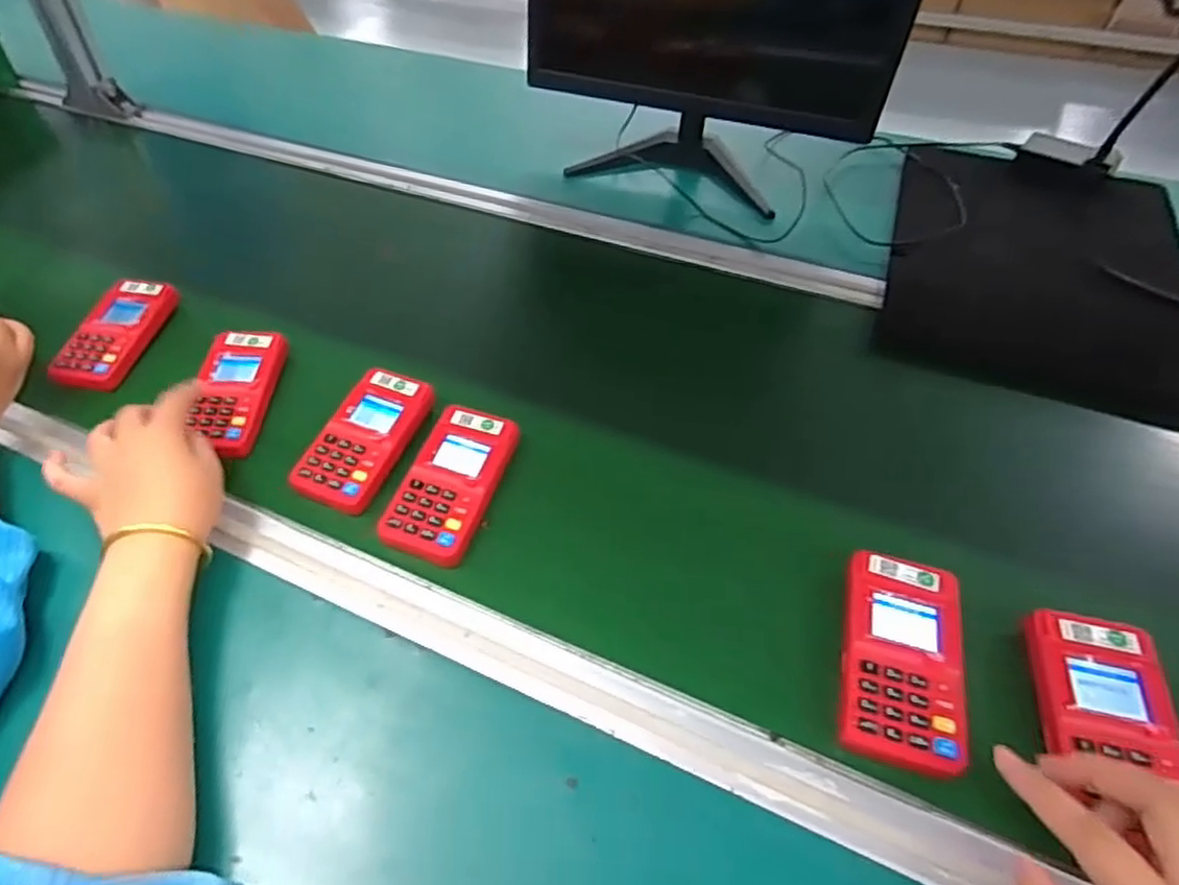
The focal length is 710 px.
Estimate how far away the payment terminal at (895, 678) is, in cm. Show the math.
Opposite edges: (913, 561), (900, 768)
Physical size ≈ 12.3 cm
Size in the image = √((913 - 900)² + (768 - 561)²) = 207 px
Distance from the camera = focal length × physical size / size in the image = 710 × 12.3 / 207 = 42.2 cm
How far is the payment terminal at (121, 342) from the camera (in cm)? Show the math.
Opposite edges: (156, 282), (73, 387)
Physical size ≈ 11.9 cm
Size in the image = √((156 - 73)² + (387 - 282)²) = 134 px
Distance from the camera = focal length × physical size / size in the image = 710 × 11.9 / 134 = 63.1 cm
